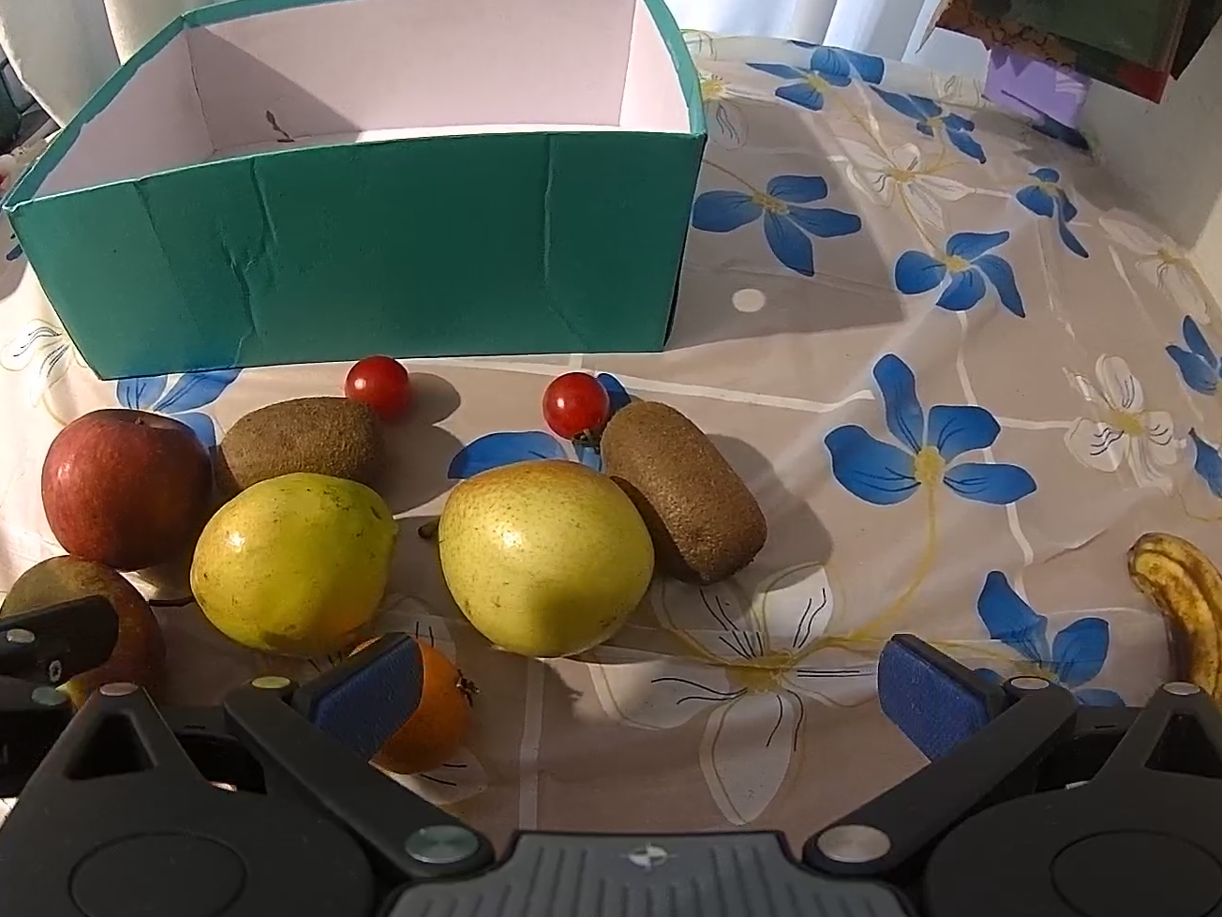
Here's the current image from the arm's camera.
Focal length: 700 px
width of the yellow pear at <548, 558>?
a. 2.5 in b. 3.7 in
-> a
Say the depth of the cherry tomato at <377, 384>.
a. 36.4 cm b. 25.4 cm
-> b
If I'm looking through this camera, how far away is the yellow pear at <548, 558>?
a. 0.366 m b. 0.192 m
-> b
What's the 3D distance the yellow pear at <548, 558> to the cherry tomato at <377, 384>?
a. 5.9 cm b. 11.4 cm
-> b
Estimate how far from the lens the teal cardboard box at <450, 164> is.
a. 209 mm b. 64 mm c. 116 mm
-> a
